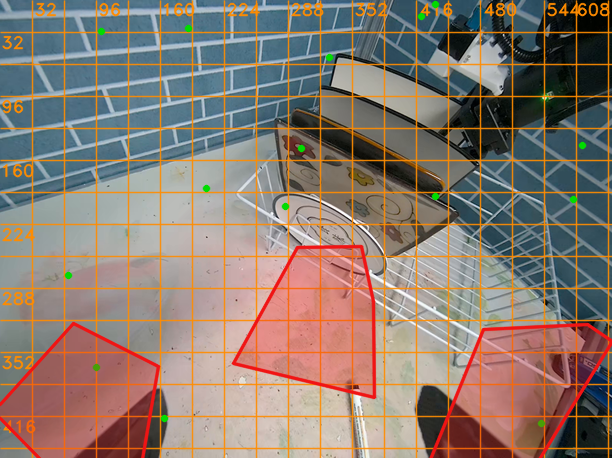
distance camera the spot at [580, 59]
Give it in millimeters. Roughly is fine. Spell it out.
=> Two hundred fifty-nine millimetres
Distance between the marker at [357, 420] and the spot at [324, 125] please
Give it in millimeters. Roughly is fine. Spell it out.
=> Three hundred forty millimetres
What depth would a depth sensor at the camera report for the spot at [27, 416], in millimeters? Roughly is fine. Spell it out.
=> Two hundred forty-seven millimetres
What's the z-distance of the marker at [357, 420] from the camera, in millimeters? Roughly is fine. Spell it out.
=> Three hundred sixteen millimetres
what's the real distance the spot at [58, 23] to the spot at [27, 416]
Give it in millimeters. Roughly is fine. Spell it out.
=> Four hundred thirty-two millimetres
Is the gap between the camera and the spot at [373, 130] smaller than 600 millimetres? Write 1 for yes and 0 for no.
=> 1
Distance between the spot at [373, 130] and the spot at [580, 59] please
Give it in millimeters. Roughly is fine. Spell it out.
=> One hundred eighty-two millimetres
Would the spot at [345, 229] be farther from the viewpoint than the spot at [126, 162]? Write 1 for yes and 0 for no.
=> 0
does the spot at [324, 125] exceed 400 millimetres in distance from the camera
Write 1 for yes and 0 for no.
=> 0
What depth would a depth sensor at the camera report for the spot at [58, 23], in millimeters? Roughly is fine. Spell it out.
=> Three hundred eighteen millimetres
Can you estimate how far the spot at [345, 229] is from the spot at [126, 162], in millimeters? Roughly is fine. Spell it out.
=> Four hundred thirty-three millimetres
